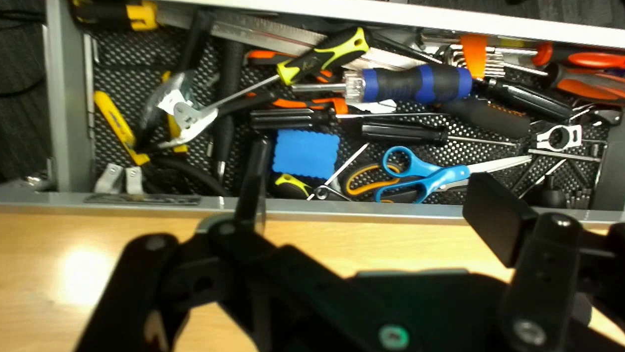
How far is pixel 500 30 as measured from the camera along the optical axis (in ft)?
1.308

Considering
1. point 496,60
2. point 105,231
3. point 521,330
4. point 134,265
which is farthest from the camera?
point 496,60

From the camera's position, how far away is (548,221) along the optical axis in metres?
0.113

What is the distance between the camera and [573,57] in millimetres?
450

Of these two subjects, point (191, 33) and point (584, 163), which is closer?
point (191, 33)

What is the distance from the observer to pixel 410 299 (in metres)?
0.084

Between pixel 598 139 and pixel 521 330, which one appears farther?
pixel 598 139

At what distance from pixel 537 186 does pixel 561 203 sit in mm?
38

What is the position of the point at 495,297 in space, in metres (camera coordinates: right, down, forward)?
(0.042, 0.028, 0.084)

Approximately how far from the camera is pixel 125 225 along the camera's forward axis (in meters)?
0.327

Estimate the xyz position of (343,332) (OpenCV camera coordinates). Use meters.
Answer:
(0.006, 0.029, 0.067)

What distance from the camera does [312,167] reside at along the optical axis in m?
0.435

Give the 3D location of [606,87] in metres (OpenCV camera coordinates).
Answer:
(0.373, -0.112, 0.463)

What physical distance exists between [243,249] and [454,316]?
0.055m

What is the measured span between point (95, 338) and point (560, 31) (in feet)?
1.635

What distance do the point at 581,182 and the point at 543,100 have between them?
0.176 m

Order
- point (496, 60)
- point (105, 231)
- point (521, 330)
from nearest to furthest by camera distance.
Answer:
1. point (521, 330)
2. point (105, 231)
3. point (496, 60)

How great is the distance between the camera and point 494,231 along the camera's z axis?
13.9 cm

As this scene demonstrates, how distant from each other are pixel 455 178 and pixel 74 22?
467 millimetres

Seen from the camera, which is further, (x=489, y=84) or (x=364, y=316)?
(x=489, y=84)

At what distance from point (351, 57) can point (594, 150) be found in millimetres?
407

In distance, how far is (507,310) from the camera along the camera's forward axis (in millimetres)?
72

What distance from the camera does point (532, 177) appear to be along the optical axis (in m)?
0.537
